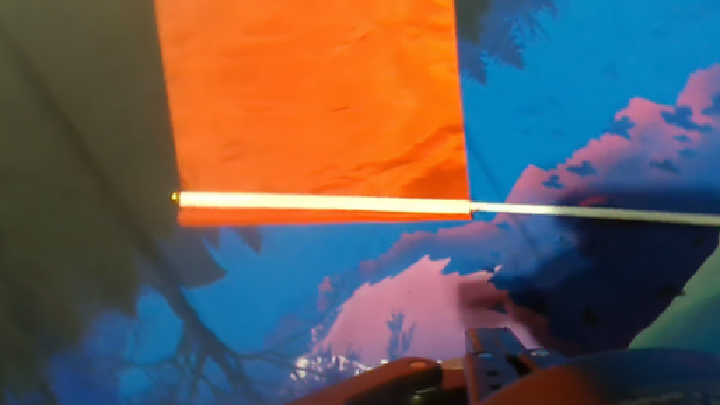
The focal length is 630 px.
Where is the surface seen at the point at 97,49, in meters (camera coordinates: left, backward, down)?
(0.179, -0.442, -0.105)

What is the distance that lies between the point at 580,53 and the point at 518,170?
0.270ft

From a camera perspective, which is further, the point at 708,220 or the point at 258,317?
the point at 258,317

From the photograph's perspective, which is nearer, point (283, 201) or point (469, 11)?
point (469, 11)

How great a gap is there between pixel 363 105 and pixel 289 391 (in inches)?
8.21

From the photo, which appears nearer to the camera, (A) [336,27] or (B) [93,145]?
(A) [336,27]

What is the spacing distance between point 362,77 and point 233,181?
4.48 inches

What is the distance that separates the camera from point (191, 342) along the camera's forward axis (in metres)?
0.461

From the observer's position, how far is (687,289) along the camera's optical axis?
404 mm

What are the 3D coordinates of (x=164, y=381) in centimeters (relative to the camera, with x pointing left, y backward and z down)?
(14.2, -46.9, 13.0)

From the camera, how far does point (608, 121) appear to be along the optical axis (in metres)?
0.398

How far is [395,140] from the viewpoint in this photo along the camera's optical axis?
0.419m

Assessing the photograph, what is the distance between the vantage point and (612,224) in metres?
0.405

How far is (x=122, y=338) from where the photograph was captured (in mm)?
469

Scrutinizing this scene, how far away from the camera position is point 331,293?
0.440m

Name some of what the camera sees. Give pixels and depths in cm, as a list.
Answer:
- stick (600,213): 40.6 cm

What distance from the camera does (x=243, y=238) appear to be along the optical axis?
1.458 feet

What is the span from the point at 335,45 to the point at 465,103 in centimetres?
9.4
